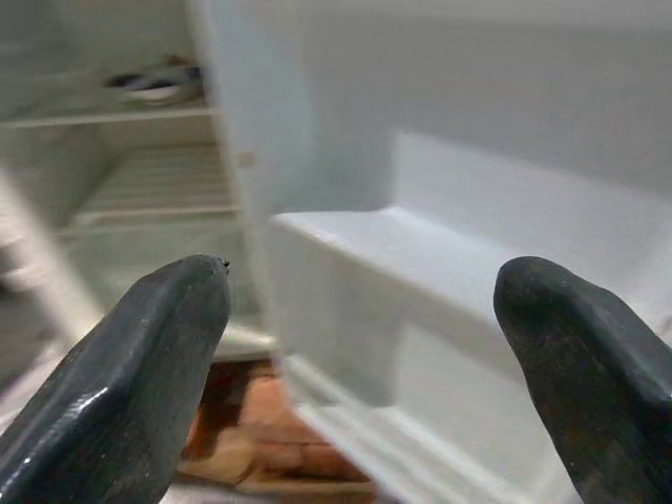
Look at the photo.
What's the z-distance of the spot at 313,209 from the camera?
Roughly 403 millimeters.

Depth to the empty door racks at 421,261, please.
Depth: 333 millimeters.

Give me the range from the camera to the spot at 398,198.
The camera is 378 millimeters from the spot at 398,198.

